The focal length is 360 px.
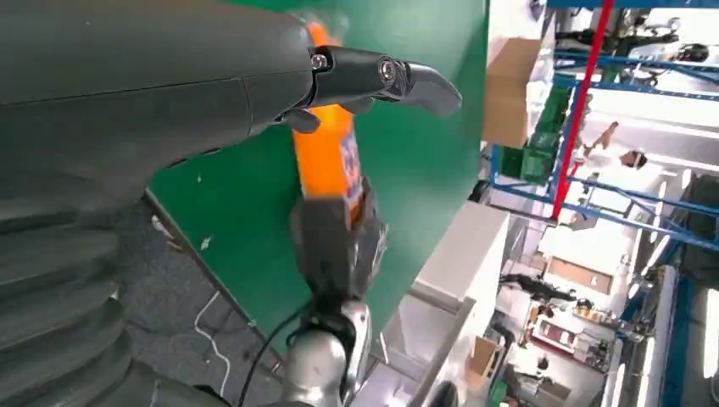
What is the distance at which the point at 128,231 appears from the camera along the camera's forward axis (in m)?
0.998

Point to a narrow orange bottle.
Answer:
(333, 162)

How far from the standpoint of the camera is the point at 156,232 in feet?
3.486

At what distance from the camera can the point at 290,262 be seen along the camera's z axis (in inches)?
19.83
